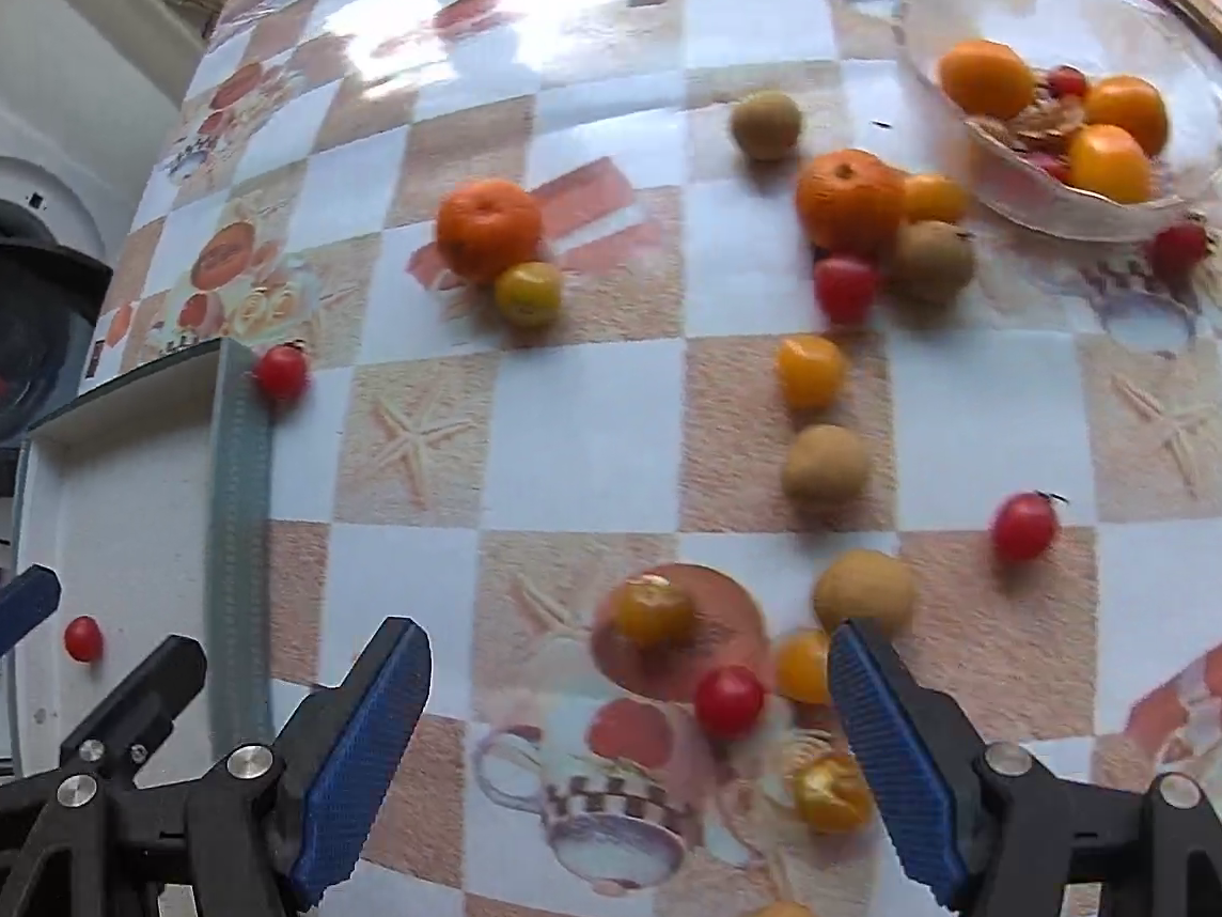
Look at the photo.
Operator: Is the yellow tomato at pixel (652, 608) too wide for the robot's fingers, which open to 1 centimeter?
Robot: yes
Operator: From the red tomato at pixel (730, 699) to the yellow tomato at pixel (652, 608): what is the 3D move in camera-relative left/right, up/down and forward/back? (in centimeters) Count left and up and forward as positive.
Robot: [+2.1, +2.4, +0.9]
